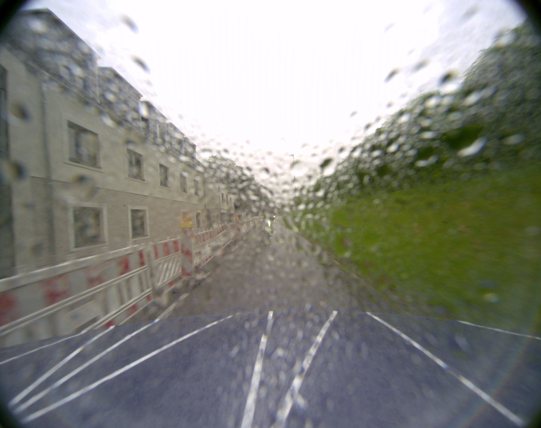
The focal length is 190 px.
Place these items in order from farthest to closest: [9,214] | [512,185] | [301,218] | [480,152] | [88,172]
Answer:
1. [301,218]
2. [88,172]
3. [9,214]
4. [480,152]
5. [512,185]

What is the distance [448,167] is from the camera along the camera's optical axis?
6706 mm

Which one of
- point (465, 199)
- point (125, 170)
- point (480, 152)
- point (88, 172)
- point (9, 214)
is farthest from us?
point (125, 170)

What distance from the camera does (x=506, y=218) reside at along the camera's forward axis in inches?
130

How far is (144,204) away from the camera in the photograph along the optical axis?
9.80 meters

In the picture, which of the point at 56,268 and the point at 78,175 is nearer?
the point at 56,268

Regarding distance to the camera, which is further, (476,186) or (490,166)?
(490,166)

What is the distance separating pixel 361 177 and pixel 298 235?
606cm

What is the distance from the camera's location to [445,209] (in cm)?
471

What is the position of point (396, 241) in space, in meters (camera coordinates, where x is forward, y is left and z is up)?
(5.09, -3.33, -0.69)

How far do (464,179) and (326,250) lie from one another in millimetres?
5140

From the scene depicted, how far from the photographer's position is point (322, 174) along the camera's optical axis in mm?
21657

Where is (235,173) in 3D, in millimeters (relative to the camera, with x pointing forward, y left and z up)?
(42400, 8096, 9422)

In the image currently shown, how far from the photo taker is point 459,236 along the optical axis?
3755 millimetres

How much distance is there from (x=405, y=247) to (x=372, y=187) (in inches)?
315

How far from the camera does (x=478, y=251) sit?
3.25 m

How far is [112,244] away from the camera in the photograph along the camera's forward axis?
7709 millimetres

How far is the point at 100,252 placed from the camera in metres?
7.19

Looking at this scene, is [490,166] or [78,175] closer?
[490,166]

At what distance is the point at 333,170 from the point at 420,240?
1601 centimetres

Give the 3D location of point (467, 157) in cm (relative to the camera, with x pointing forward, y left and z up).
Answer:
(598, -616, 184)

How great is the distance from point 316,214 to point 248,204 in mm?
32370

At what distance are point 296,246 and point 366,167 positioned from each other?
6.79 m
